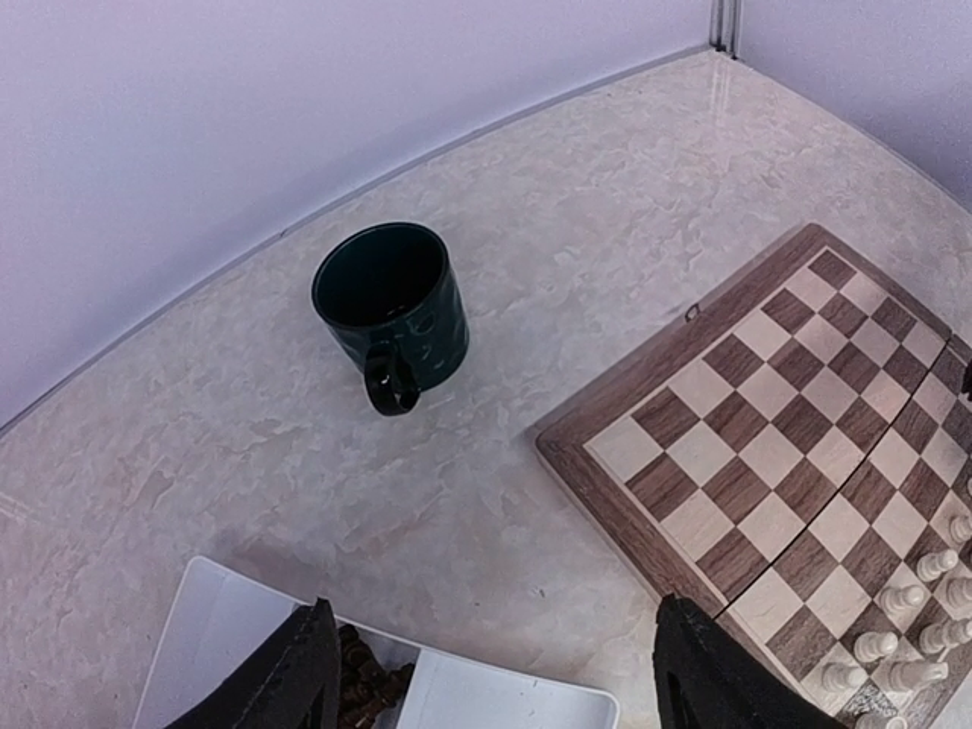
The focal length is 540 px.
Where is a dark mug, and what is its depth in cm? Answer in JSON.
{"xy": [386, 295], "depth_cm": 38.0}
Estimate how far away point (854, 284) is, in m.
0.325
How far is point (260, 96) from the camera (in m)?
0.416
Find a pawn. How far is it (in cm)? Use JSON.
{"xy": [872, 646], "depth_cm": 19.4}
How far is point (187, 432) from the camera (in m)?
0.387
